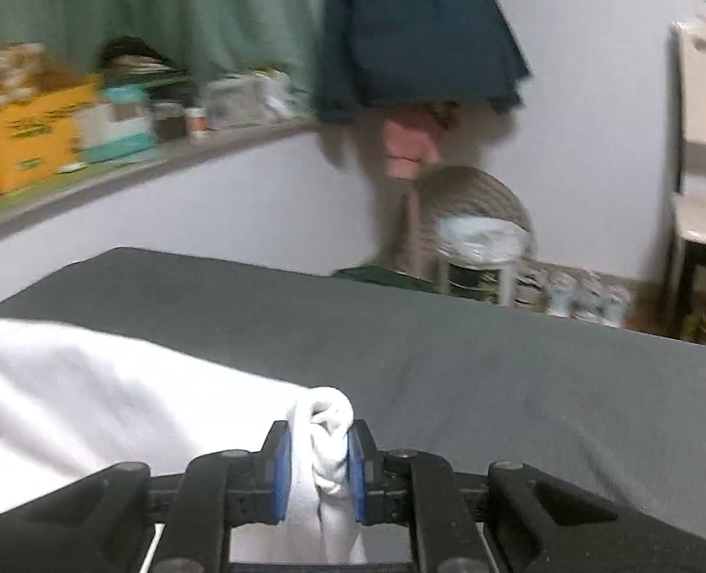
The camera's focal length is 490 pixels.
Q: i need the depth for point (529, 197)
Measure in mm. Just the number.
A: 1557
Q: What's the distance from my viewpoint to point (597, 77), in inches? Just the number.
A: 50.7
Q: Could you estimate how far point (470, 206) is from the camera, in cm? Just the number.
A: 161.0
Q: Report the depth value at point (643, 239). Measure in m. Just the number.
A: 1.411
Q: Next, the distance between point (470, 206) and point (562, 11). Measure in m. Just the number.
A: 0.744
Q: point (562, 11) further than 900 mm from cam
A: yes
